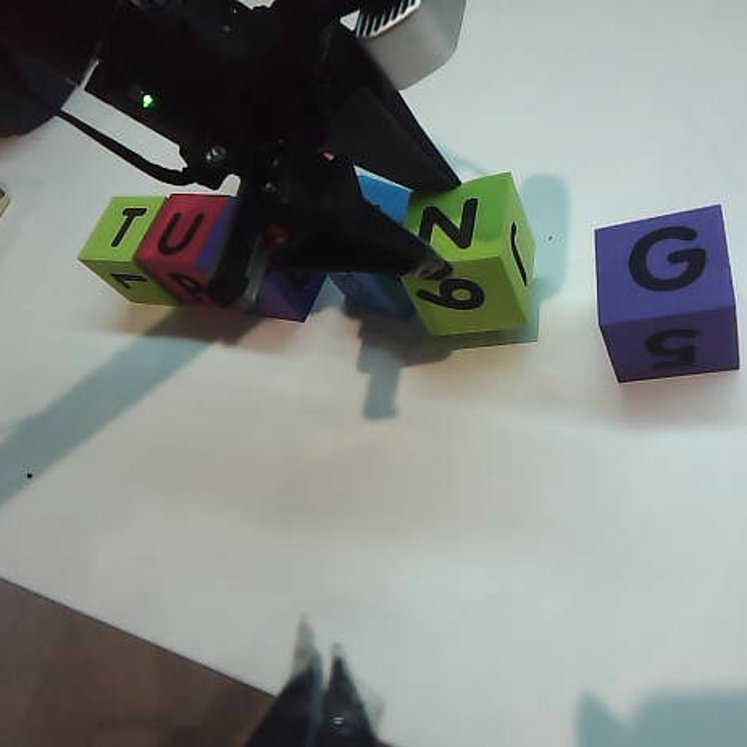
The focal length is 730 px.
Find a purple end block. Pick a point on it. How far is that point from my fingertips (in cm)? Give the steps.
Where the fingertips would meet: pixel (323, 670), depth ≈ 9.6 cm
Purple end block: pixel (667, 310), depth ≈ 28.7 cm
Ahead = object depth − fingertip depth = 28.7 − 9.6 = 19.1 cm
Right of the fingertips ≈ 11.6 cm
Down from the fingertips ≈ -6.6 cm
Straight-line distance = √(ahead² + right² + down²) = √(19.1² + 11.6² + (-6.6)²) = 23.3 cm
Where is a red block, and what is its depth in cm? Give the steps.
Position in the image: (179, 250)
Edge pixels: (171, 292), (194, 194)
Apparent size = √((194 − 171)² + (292 − 194)²) = 101 px
Physical size ≈ 6.3 cm
Depth = focal length × physical size / apparent size = 730 × 6.3 / 101 = 45.5 cm
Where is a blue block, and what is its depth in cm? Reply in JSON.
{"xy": [373, 291], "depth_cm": 38.7}
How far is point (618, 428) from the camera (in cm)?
32.5
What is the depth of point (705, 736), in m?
0.259
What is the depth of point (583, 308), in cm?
36.2
